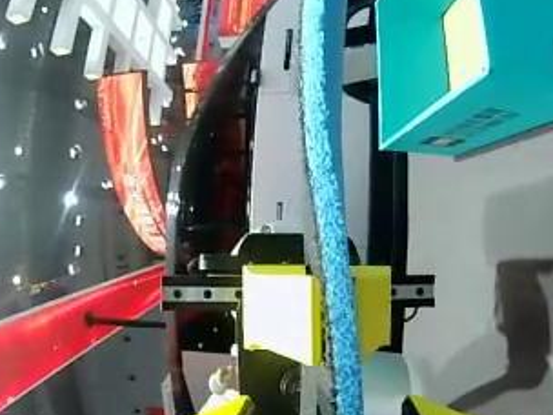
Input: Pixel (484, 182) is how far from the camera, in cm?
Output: around 51.9 cm
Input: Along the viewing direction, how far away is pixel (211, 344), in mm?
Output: around 2637 mm
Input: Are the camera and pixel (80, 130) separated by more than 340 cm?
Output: yes
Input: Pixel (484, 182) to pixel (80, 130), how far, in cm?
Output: around 678.4 cm
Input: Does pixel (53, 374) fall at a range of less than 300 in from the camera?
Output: yes
